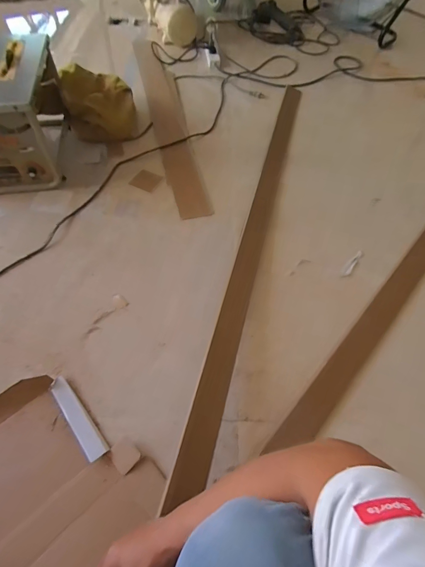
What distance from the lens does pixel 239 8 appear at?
6.257 feet

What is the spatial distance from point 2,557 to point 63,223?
28.99 inches

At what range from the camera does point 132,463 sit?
60.5 cm

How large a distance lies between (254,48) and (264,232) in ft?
3.82

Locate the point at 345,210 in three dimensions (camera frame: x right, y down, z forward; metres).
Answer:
(0.419, -0.230, 1.008)

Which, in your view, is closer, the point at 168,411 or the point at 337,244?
the point at 168,411

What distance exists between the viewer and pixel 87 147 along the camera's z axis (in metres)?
1.09

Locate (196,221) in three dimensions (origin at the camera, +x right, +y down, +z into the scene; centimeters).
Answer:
(-4.6, -18.4, 94.8)

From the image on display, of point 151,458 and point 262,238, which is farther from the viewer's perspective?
point 262,238

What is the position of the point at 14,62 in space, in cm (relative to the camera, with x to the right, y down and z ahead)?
(-54.6, -60.9, 88.3)

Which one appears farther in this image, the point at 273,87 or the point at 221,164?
the point at 273,87

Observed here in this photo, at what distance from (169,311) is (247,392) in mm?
266

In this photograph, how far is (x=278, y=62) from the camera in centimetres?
145.7

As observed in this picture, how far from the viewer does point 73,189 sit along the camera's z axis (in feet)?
3.21

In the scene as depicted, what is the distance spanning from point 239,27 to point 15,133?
1393 millimetres

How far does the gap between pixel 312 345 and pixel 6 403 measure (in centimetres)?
65.0

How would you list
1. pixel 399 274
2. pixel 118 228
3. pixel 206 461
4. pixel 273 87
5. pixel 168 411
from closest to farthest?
pixel 206 461 → pixel 168 411 → pixel 399 274 → pixel 118 228 → pixel 273 87

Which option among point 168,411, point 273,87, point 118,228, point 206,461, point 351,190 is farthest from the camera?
point 273,87

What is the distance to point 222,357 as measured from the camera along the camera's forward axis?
68.1cm

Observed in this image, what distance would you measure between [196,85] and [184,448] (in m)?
1.46

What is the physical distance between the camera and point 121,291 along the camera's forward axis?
810mm

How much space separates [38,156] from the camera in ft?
3.05

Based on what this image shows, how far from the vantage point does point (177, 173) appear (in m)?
1.05
